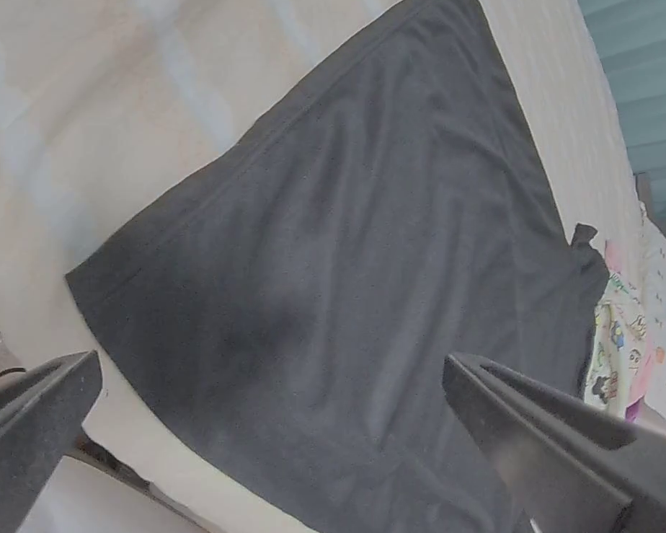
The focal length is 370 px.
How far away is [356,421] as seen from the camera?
0.702 ft

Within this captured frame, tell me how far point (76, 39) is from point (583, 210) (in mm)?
703

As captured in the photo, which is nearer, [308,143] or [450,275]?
[308,143]

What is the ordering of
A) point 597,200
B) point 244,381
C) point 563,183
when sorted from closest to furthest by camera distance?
point 244,381 < point 563,183 < point 597,200

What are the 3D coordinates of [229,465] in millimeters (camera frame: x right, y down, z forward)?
(-44, 93, 163)

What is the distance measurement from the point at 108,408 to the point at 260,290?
81mm

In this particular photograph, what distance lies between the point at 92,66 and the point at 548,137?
529 mm

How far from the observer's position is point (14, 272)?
0.342ft

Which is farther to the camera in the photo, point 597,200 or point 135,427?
point 597,200

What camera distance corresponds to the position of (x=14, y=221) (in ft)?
0.333

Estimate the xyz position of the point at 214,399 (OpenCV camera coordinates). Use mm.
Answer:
(-48, 58, 155)

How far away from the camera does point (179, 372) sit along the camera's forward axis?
144mm

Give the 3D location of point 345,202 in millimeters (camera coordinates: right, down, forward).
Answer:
(7, -34, 200)

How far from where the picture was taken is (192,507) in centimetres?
15.9

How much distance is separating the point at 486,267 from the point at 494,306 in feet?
0.129

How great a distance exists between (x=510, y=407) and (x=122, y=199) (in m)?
0.138

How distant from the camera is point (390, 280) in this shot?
226 mm

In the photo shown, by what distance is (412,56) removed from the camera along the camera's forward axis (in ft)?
0.781

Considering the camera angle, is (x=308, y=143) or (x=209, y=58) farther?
(x=308, y=143)

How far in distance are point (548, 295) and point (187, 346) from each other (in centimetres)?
41.6

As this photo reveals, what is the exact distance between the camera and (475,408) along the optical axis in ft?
0.290

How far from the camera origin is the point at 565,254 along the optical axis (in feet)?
1.532

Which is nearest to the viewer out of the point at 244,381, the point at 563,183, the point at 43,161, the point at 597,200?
the point at 43,161
